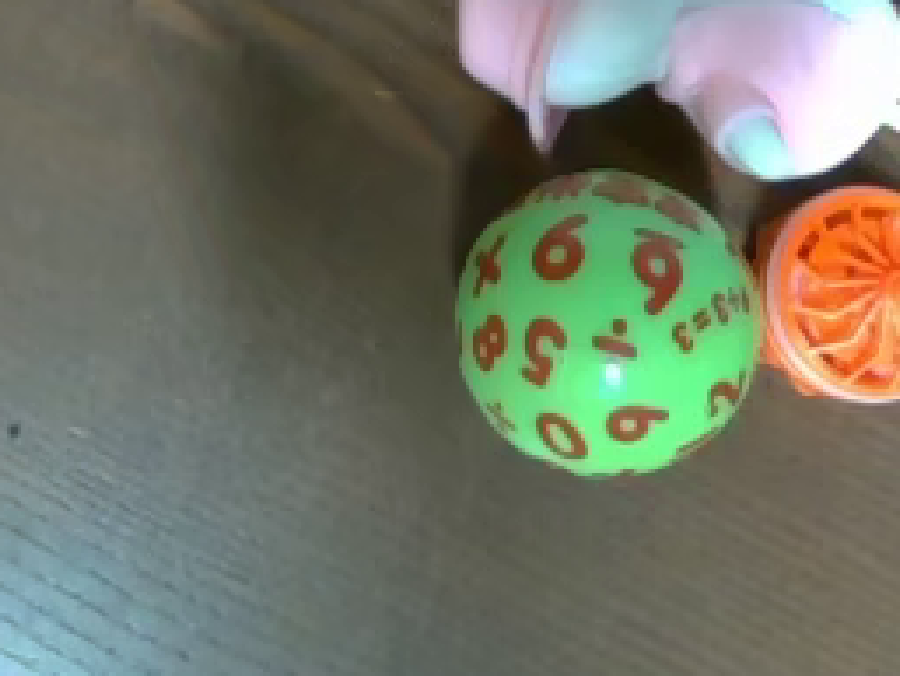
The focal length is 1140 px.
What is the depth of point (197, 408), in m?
0.271
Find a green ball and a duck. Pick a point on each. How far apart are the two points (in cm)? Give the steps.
Green ball: pixel (611, 316), depth ≈ 22.0 cm
Duck: pixel (761, 33), depth ≈ 25.0 cm
Difference in the image plane ≈ 7.2 cm
Depth difference = 25.0 − 22.0 = 3.0 cm
Total distance = √(difference in the image plane² + depth difference²) = √(7.2² + 3.0²) = 7.8 cm
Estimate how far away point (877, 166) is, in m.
0.302
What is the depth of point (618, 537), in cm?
28.2
